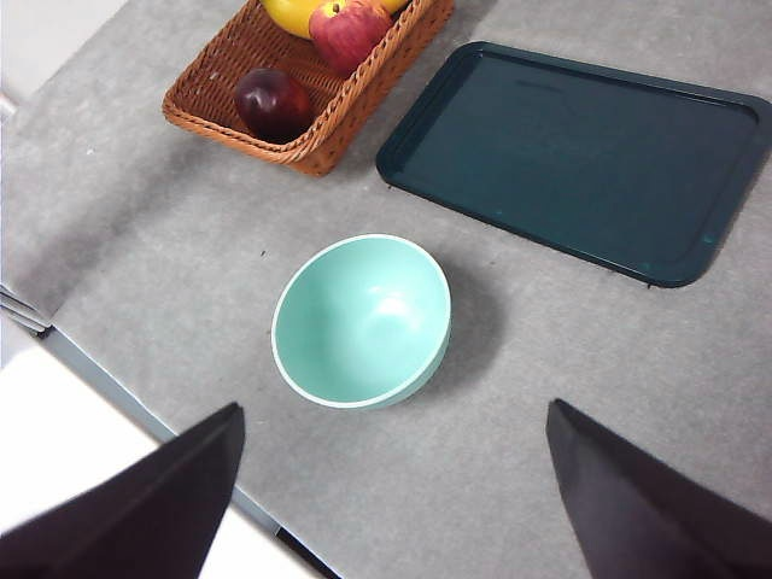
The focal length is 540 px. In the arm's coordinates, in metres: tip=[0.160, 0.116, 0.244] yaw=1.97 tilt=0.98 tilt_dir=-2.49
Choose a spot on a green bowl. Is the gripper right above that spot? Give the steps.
Green bowl: pixel (360, 334)
Where the gripper would land: (529, 546)
Error right in the image ≈ -0.101 m
Error up in the image ≈ 0.140 m
Image right, in the arm's axes = (cos(yaw), sin(yaw)) = (cos(1.97), sin(1.97)) = (-0.389, 0.921)
Image up, in the arm's axes = (-sin(yaw), cos(yaw)) = (-0.921, -0.389)
Move = error right * image right + error up * image up = -0.101 * (-0.389, 0.921) + 0.140 * (-0.921, -0.389) = (-0.090, -0.147) m
Goal = tip + move = (0.160, 0.116) + (-0.090, -0.147) = (0.070, -0.031) m
Distance to move = sqrt((-0.090)^2 + (-0.147)^2) = 0.172 m
Lined up (within 0.02 m)? 0.172 >= 0.02, so no
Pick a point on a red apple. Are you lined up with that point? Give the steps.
Red apple: pixel (344, 27)
Where the gripper would land: (529, 546)
Error right in the image ≈ -0.095 m
Error up in the image ≈ 0.390 m
Image right, in the arm's axes = (cos(yaw), sin(yaw)) = (cos(1.97), sin(1.97)) = (-0.389, 0.921)
Image up, in the arm's axes = (-sin(yaw), cos(yaw)) = (-0.921, -0.389)
Move = error right * image right + error up * image up = -0.095 * (-0.389, 0.921) + 0.390 * (-0.921, -0.389) = (-0.322, -0.239) m
Goal = tip + move = (0.160, 0.116) + (-0.322, -0.239) = (-0.162, -0.123) m
Distance to move = sqrt((-0.322)^2 + (-0.239)^2) = 0.401 m
Lined up (within 0.02 m)? 0.401 >= 0.02, so no
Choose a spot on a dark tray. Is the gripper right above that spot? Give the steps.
Dark tray: pixel (620, 169)
Where the gripper would land: (529, 546)
Error right in the image ≈ 0.095 m
Error up in the image ≈ 0.243 m
Image right, in the arm's axes = (cos(yaw), sin(yaw)) = (cos(1.97), sin(1.97)) = (-0.389, 0.921)
Image up, in the arm's axes = (-sin(yaw), cos(yaw)) = (-0.921, -0.389)
Move = error right * image right + error up * image up = 0.095 * (-0.389, 0.921) + 0.243 * (-0.921, -0.389) = (-0.261, -0.007) m
Goal = tip + move = (0.160, 0.116) + (-0.261, -0.007) = (-0.101, 0.109) m
Distance to move = sqrt((-0.261)^2 + (-0.007)^2) = 0.261 m
Lined up (within 0.02 m)? 0.261 >= 0.02, so no
